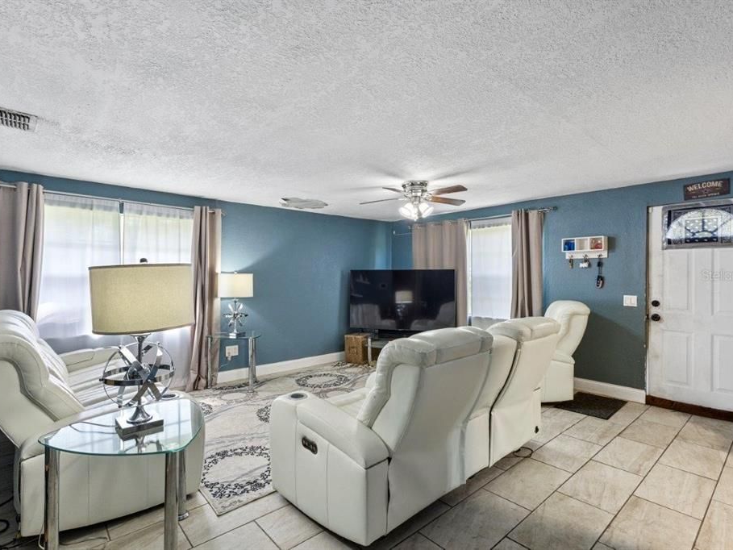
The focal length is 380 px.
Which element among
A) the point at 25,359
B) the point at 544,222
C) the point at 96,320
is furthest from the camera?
the point at 544,222

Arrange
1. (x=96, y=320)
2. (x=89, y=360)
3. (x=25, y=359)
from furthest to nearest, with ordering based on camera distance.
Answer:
(x=89, y=360)
(x=25, y=359)
(x=96, y=320)

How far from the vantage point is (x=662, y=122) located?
251 centimetres

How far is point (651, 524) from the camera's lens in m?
2.22

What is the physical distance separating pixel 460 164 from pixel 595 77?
58.3 inches

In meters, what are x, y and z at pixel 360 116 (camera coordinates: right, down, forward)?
(-0.04, -0.96, 2.33)

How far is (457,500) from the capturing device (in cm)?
240

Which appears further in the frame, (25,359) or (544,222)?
(544,222)

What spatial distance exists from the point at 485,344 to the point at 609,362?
3.30 m

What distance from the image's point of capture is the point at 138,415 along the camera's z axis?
5.96 feet

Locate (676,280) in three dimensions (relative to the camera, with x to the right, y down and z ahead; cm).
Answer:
(321, 5, 415)

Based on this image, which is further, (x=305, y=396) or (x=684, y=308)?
(x=684, y=308)

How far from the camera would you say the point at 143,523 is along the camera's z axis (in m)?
2.13

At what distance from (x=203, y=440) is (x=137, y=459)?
368mm

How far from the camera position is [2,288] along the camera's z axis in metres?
3.34

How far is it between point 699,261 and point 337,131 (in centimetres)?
391

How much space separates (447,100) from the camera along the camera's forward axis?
7.06 feet

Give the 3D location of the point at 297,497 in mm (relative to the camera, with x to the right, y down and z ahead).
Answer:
(-398, 1279, 2189)

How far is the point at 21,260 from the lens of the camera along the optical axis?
3.38 m

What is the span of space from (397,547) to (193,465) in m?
1.29

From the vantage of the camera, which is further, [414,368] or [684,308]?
[684,308]

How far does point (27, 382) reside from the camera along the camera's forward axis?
1858mm

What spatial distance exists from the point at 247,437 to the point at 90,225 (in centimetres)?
274
